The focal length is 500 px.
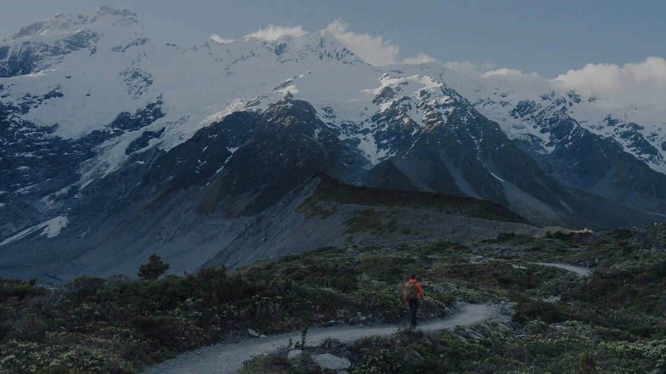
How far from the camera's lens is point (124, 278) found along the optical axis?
26731 millimetres

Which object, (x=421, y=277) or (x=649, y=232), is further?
(x=649, y=232)

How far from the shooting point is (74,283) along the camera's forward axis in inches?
822

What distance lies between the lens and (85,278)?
2147cm

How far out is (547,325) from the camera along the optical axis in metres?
21.7

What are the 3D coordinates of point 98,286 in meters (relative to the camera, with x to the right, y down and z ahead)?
(-9.67, 4.13, 21.21)

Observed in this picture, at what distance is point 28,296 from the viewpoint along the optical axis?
20025 millimetres

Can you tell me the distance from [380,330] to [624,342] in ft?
28.7

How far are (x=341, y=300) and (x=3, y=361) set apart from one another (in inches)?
534

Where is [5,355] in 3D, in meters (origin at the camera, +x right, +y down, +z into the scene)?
(-8.33, 4.31, 13.20)

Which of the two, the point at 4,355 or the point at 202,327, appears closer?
the point at 4,355

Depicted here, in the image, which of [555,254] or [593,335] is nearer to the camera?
[593,335]

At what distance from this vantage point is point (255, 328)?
782 inches

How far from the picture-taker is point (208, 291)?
68.0 feet

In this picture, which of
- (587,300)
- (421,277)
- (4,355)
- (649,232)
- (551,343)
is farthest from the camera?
(649,232)

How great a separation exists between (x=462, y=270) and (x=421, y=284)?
43.7 ft

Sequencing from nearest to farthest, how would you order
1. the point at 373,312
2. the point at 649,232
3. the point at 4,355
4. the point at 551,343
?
the point at 4,355, the point at 551,343, the point at 373,312, the point at 649,232

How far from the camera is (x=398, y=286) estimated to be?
29.4 metres

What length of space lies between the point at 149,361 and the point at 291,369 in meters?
4.59

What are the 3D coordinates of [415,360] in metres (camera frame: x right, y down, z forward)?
(2.43, 5.11, 14.62)

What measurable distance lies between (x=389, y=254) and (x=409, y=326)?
110 feet

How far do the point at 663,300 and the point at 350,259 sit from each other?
30.1 metres

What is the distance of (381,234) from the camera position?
7713 centimetres
